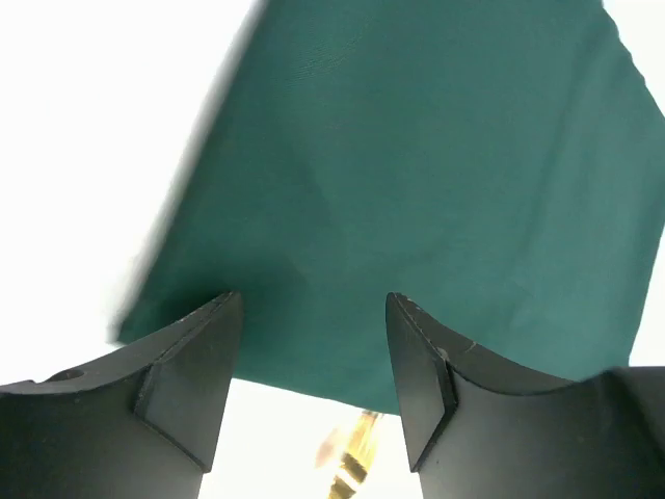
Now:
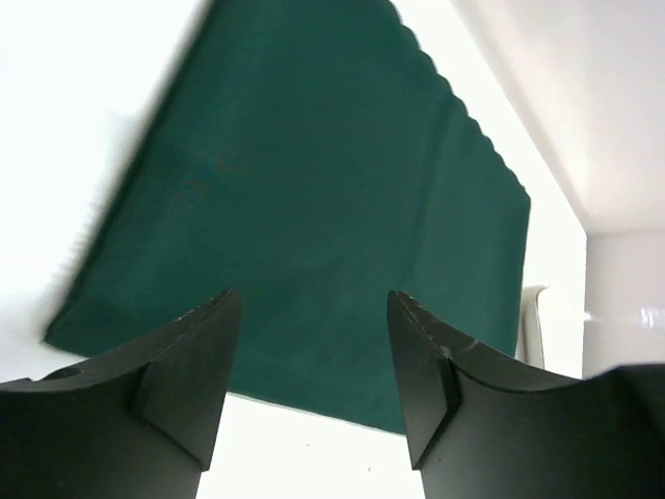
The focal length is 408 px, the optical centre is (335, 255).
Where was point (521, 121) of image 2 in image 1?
out of view
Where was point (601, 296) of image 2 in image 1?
out of view
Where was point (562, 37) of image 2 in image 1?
out of view
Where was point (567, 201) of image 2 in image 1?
out of view
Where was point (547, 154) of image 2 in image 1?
out of view
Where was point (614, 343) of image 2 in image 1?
out of view
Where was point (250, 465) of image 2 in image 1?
out of view
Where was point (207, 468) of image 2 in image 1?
on the gripper
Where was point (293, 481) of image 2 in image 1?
out of view
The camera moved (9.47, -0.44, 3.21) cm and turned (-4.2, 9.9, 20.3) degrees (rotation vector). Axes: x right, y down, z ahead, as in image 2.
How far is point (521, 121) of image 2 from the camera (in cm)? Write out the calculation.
Same point in image 1: out of view, so can't triangulate
Depth by eye ≈ 62.6 cm
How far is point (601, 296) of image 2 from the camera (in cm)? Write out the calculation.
Same point in image 1: out of view, so can't triangulate
Depth by eye ≈ 81.0 cm
